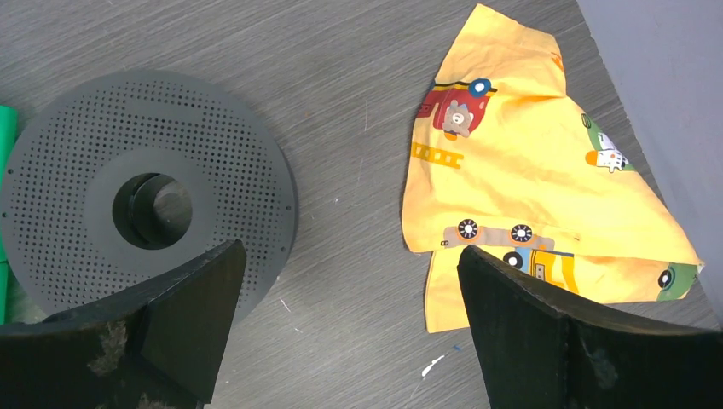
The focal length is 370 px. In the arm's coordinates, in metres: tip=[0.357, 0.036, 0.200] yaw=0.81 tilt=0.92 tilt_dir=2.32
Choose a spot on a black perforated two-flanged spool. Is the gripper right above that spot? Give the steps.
Black perforated two-flanged spool: pixel (147, 131)
Spot straight below the gripper: (338, 236)
Error right in the image ≈ -0.135 m
Error up in the image ≈ 0.077 m
Image right, in the arm's axes = (cos(yaw), sin(yaw)) = (cos(0.81), sin(0.81)) = (0.689, 0.724)
Image up, in the arm's axes = (-sin(yaw), cos(yaw)) = (-0.724, 0.689)
Move = error right * image right + error up * image up = -0.135 * (0.689, 0.724) + 0.077 * (-0.724, 0.689) = (-0.149, -0.045) m
Target = tip + move = (0.357, 0.036) + (-0.149, -0.045) = (0.208, -0.009) m
Length of the move = sqrt((-0.149)^2 + (-0.045)^2) = 0.156 m
Lined up (within 0.02 m)? 0.156 >= 0.02, so no
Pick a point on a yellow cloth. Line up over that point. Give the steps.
Yellow cloth: pixel (525, 189)
Spot straight below the gripper: (338, 236)
Error right in the image ≈ 0.157 m
Error up in the image ≈ 0.039 m
Image right, in the arm's axes = (cos(yaw), sin(yaw)) = (cos(0.81), sin(0.81)) = (0.689, 0.724)
Image up, in the arm's axes = (-sin(yaw), cos(yaw)) = (-0.724, 0.689)
Move = error right * image right + error up * image up = 0.157 * (0.689, 0.724) + 0.039 * (-0.724, 0.689) = (0.080, 0.141) m
Target = tip + move = (0.357, 0.036) + (0.080, 0.141) = (0.437, 0.177) m
Length of the move = sqrt(0.080^2 + 0.141^2) = 0.162 m
Lined up before moving (within 0.02 m)? 0.162 >= 0.02, so no
